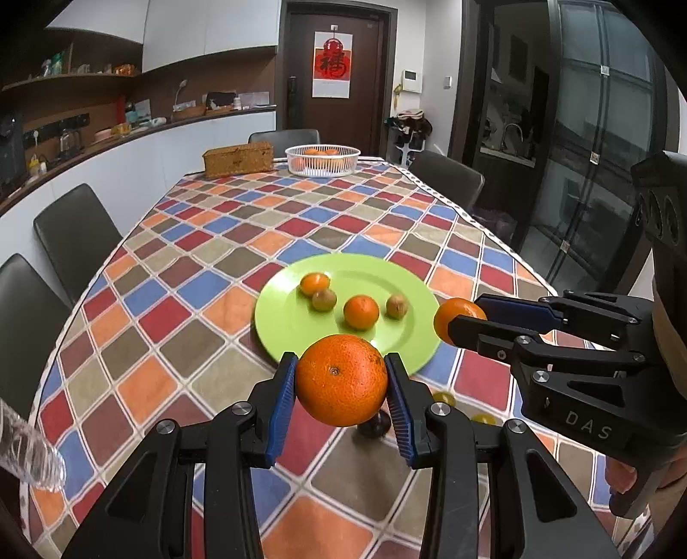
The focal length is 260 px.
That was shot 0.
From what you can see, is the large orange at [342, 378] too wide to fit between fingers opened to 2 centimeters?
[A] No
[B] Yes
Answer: [B] Yes
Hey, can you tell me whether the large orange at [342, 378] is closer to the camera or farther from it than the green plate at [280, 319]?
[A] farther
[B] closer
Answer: [B] closer
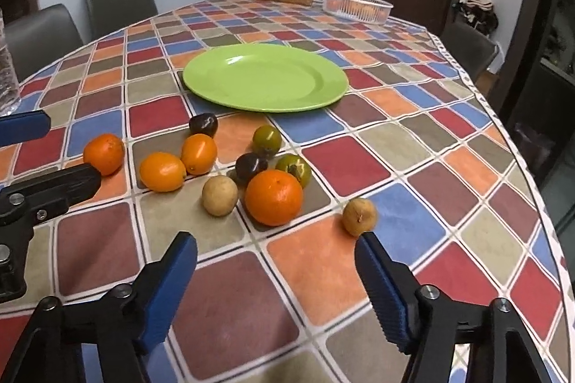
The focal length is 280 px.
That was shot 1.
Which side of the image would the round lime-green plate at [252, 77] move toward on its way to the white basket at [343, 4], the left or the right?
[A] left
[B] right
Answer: [B] right
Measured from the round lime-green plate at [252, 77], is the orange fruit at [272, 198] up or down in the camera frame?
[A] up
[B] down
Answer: [B] down
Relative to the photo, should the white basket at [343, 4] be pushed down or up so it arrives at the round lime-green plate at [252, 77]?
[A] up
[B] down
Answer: [B] down
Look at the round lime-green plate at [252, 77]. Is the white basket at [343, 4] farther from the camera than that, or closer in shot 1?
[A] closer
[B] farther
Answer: [B] farther
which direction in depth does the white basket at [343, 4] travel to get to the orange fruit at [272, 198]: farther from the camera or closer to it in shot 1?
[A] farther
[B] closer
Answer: [B] closer
